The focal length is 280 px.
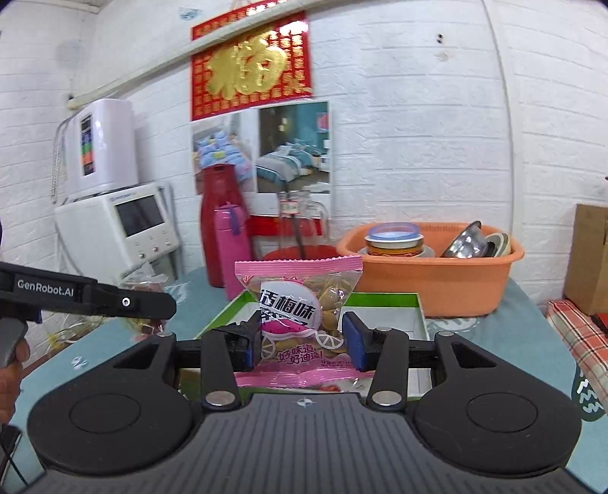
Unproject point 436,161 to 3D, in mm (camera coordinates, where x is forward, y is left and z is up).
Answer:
(570, -294, 191)

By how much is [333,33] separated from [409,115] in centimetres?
27.8

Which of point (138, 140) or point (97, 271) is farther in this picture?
point (138, 140)

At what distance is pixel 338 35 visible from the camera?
0.542 metres

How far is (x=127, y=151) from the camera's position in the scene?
687 millimetres

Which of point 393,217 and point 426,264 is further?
point 393,217

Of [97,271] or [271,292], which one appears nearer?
[271,292]

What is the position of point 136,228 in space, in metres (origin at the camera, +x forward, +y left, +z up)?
(0.680, 0.465, 0.048)

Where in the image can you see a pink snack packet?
[300,304]

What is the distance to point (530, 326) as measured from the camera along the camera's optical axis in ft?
1.126

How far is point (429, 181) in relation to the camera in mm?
588

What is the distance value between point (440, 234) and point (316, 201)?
0.297m

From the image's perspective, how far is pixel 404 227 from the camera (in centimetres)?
51.0

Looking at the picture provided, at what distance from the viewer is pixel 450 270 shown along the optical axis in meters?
0.374

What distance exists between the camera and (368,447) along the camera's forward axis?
4.0cm

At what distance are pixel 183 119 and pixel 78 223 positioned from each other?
1.493 feet

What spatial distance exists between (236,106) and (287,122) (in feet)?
0.505

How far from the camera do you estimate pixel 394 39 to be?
1.667 feet
